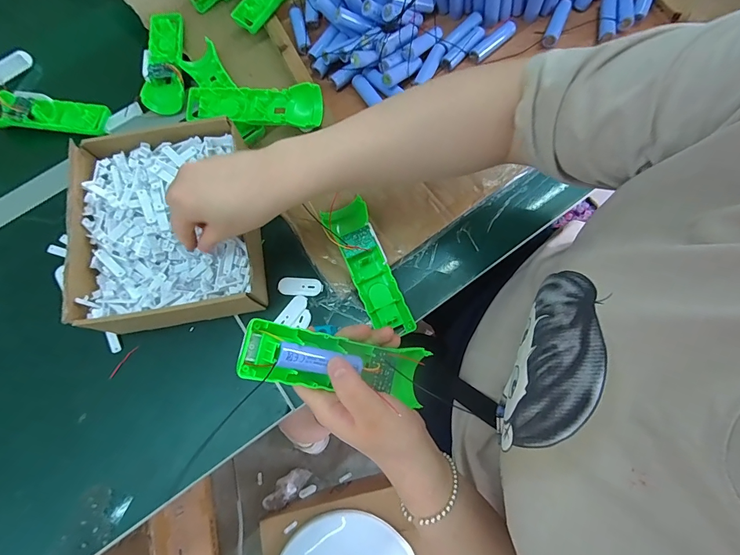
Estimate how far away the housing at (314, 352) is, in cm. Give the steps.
Edges: (241, 347), (413, 378)
Real span ~ 14.1 cm
Span in pixels = sqrt((413 - 241)**2 + (378 - 347)**2) = 175 px
Focal length ~ 370 px
Depth = focal length * real span / span in pixels = 370 * 14.1 / 175 = 29.8 cm
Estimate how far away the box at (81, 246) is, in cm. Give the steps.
Edges: (163, 126), (162, 328)
Real span ~ 22.6 cm
Span in pixels = sqrt((163 - 162)**2 + (328 - 126)**2) = 202 px
Depth = focal length * real span / span in pixels = 370 * 22.6 / 202 = 41.4 cm
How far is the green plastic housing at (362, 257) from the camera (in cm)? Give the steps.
Edges: (345, 205), (403, 335)
Real span ~ 15.8 cm
Span in pixels = sqrt((403 - 345)**2 + (335 - 205)**2) = 142 px
Depth = focal length * real span / span in pixels = 370 * 15.8 / 142 = 41.2 cm
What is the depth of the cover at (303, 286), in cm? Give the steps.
Edges: (277, 285), (323, 288)
Real span ~ 5.2 cm
Span in pixels = sqrt((323 - 277)**2 + (288 - 285)**2) = 46 px
Depth = focal length * real span / span in pixels = 370 * 5.2 / 46 = 41.8 cm
